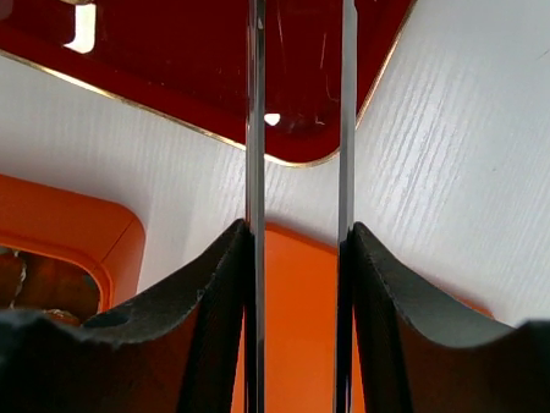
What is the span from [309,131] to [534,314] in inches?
7.46

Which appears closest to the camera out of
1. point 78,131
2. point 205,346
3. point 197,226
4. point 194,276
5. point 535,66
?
point 205,346

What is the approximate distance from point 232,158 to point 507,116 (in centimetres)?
15.1

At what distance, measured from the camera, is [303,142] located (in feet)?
0.830

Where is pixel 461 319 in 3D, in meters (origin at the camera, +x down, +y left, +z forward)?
(0.018, -0.029, 0.075)

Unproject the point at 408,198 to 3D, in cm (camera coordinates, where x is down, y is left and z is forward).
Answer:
(-0.5, -7.7, 27.0)

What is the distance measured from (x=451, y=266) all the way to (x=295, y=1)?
0.179m

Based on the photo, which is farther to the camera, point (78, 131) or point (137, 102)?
point (78, 131)

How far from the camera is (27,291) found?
0.852 ft

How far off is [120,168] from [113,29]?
0.245 ft

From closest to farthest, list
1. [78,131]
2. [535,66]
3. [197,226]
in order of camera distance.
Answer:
[535,66] < [78,131] < [197,226]

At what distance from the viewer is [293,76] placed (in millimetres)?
244

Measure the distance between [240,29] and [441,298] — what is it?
7.42 inches

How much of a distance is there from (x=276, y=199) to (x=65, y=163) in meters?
0.120

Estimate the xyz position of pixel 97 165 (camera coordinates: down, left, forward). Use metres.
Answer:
(-0.023, 0.099, 0.273)

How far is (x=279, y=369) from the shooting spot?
0.327m

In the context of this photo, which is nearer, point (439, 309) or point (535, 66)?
point (439, 309)

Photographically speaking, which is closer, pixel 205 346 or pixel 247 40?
pixel 205 346

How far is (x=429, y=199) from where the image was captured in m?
0.270

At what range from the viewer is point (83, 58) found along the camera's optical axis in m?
0.245

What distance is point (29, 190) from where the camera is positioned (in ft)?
0.889

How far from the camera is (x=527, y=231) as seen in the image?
10.82 inches

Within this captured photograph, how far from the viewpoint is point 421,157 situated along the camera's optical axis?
0.850 ft
